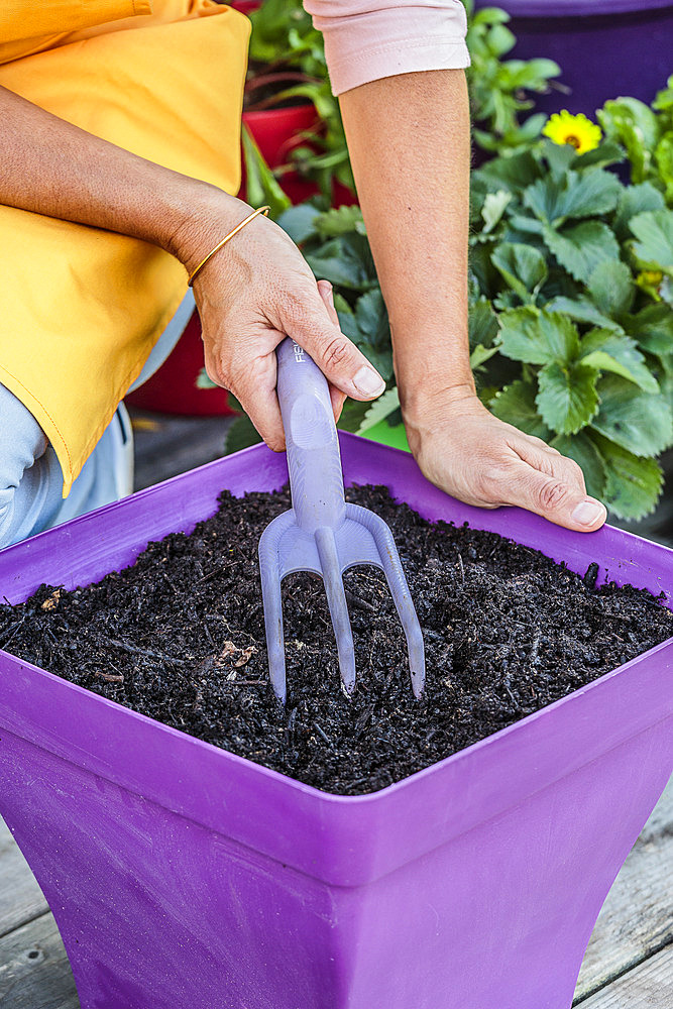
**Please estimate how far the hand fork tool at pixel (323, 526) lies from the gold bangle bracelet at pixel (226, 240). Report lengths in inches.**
7.4

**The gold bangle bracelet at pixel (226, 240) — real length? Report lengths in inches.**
2.6

